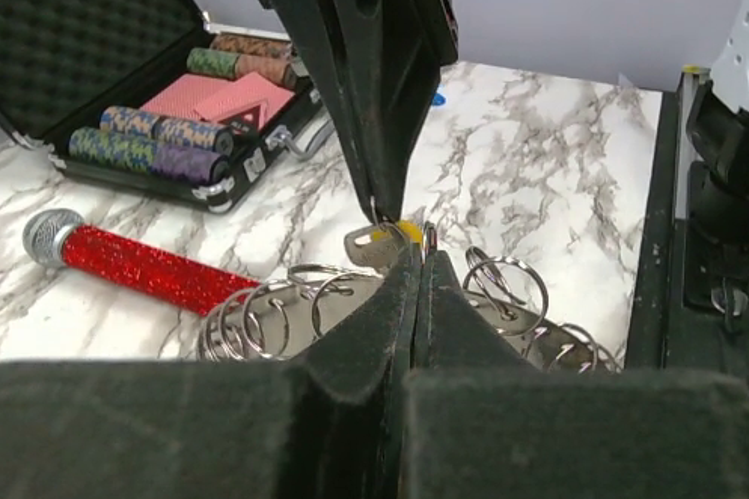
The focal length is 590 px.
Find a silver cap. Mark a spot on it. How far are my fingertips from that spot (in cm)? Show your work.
Where the fingertips would meet: pixel (424, 265), depth ≈ 14.9 cm
Silver cap: pixel (48, 228), depth ≈ 49.6 cm
Forward = object depth - fingertip depth = 49.6 - 14.9 = 34.7 cm
Right of the fingertips ≈ -33.4 cm
Down from the fingertips ≈ 1.3 cm
Total distance = sqrt(forward^2 + right^2 + down^2) = sqrt(34.7^2 + (-33.4)^2 + 1.3^2) = 48.2 cm
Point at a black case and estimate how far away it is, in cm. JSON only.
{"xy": [82, 21], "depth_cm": 66.1}
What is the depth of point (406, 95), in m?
0.248
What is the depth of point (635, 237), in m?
0.546
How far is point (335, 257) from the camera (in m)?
0.531
